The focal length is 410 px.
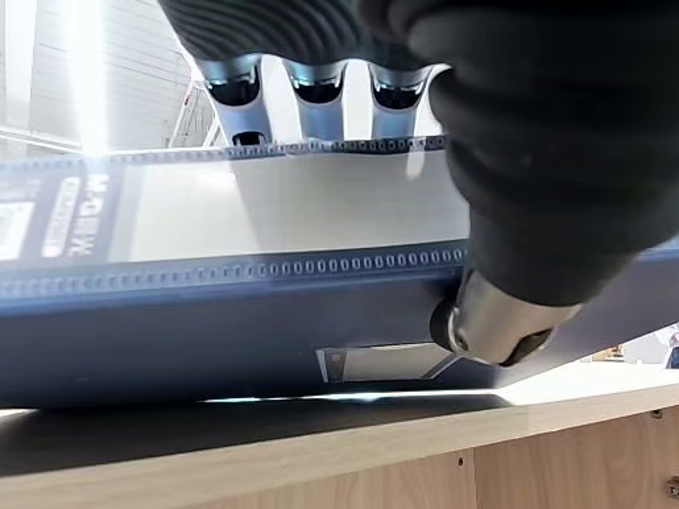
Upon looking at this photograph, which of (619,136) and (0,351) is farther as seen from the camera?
(0,351)

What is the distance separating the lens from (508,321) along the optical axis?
0.078 m

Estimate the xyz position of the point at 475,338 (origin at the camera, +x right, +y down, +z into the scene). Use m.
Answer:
(0.030, 0.018, 0.088)

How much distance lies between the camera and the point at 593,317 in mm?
122

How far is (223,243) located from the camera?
0.094 metres

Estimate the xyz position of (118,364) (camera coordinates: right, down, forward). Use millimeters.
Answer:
(-62, 31, 118)

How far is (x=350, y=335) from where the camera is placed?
116mm

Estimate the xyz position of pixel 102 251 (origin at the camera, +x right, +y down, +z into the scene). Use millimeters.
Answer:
(-51, -1, 93)

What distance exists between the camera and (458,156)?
0.063 m

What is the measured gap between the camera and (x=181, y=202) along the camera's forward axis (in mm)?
97

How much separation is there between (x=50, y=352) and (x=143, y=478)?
44 mm

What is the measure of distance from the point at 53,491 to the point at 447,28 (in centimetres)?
9.8

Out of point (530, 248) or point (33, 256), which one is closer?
point (530, 248)

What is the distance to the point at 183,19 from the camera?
0.073 metres

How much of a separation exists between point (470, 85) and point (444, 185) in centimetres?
5.0

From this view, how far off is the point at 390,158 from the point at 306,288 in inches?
1.62

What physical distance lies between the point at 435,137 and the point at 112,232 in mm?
83

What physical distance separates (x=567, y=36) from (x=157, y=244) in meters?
0.084

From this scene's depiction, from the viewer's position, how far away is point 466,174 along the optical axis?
0.062m

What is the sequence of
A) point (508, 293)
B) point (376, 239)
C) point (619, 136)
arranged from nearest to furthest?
point (619, 136) → point (508, 293) → point (376, 239)

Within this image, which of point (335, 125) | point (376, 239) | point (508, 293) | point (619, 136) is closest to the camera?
point (619, 136)

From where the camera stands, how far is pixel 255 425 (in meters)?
0.123

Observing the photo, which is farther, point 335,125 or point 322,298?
point 335,125
